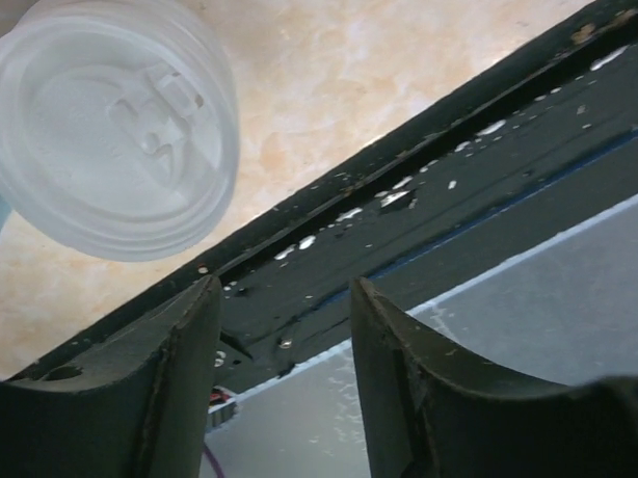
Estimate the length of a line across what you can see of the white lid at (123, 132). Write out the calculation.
Real size ≈ 9.2 cm
Endpoints: (20, 23), (213, 227)
Apparent size = √((213 - 20)² + (227 - 23)²) = 281 px
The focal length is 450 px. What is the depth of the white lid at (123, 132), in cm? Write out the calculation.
Distance = focal length · real size / apparent size = 450 · 9.2 / 281 = 14.7 cm
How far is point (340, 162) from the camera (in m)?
0.250
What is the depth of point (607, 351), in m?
0.445
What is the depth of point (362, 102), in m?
0.226
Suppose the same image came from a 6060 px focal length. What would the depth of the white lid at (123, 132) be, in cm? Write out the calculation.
Distance = focal length · real size / apparent size = 6060 · 9.2 / 281 = 198.4 cm
